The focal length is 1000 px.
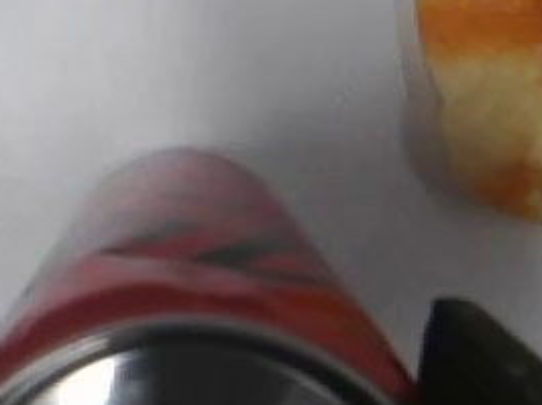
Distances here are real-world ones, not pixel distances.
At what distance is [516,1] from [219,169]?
0.245 ft

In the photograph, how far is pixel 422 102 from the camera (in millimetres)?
239

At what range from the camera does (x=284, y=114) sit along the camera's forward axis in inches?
9.31

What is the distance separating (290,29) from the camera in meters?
0.234

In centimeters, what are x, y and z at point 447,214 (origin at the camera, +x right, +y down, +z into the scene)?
(4.1, 0.3, 24.3)

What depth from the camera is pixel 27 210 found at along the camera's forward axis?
0.765 feet

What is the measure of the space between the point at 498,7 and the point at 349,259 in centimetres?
6.7

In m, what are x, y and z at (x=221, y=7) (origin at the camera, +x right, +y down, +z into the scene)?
(-0.011, -0.046, 0.232)

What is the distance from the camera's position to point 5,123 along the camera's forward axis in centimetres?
23.0

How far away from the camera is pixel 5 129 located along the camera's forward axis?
0.755 feet

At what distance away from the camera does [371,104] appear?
0.238 meters

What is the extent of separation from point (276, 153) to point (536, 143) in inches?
2.27

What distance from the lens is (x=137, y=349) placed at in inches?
3.65

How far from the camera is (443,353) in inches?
4.45

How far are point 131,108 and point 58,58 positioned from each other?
0.021 metres

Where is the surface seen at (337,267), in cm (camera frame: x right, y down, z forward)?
(1.5, 1.5, 24.2)
